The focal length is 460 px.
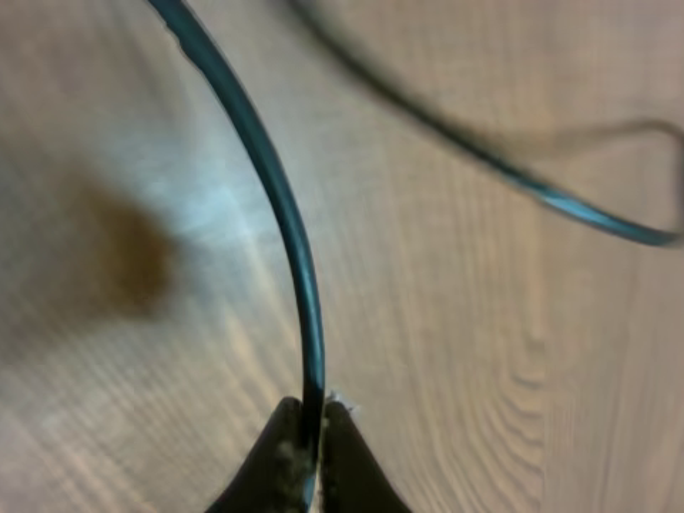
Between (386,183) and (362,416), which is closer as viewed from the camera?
(386,183)

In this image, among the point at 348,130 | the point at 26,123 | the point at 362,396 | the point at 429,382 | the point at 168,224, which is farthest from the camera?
the point at 429,382

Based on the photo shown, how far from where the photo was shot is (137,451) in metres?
0.132

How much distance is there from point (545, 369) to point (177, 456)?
0.695 feet

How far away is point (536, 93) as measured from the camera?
0.576ft

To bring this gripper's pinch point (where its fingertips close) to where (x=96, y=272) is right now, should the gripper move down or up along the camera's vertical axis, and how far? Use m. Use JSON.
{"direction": "up", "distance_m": 0.030}

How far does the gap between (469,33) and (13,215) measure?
0.136m

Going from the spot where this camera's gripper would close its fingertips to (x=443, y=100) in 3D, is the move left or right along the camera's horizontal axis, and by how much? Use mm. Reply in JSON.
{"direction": "right", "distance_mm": 39}

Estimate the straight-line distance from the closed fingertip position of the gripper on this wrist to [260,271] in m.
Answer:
0.052

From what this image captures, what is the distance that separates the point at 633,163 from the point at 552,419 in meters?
0.166

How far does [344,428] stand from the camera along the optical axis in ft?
0.253

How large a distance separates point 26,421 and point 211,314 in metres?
0.052

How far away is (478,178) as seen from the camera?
17.4 centimetres

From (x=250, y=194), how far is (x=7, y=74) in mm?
58

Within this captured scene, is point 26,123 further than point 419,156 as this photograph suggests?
No

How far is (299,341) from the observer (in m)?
0.153

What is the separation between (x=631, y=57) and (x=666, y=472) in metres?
0.572

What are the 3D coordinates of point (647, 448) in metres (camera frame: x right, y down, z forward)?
(0.306, 0.193, 0.476)

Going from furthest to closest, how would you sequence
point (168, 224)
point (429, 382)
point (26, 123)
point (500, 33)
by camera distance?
point (429, 382)
point (500, 33)
point (168, 224)
point (26, 123)

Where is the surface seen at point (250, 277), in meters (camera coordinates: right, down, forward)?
(-0.027, 0.006, 0.133)

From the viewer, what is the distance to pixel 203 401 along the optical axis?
13.9cm

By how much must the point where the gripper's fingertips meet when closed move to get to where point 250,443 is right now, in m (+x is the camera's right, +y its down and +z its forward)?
(-0.026, 0.030, 0.062)

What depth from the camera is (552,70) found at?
6.91 inches

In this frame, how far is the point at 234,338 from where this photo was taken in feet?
0.451

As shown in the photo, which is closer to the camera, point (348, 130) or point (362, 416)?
point (348, 130)

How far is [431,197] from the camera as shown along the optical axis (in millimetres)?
164

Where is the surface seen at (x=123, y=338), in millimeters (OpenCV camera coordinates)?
(-57, 21, 117)
